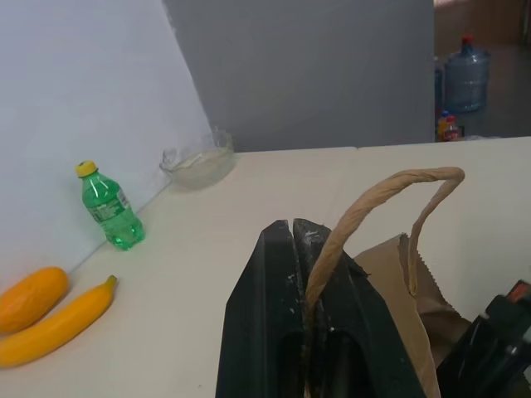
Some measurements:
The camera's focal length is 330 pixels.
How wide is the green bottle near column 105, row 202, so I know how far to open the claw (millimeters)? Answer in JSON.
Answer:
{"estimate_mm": 61}
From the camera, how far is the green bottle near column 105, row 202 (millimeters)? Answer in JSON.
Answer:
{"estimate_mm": 535}
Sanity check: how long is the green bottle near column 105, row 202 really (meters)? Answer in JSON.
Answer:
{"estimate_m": 0.17}
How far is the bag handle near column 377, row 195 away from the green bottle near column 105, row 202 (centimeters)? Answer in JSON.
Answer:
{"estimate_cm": 55}
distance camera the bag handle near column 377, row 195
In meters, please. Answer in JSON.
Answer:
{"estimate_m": 0.07}
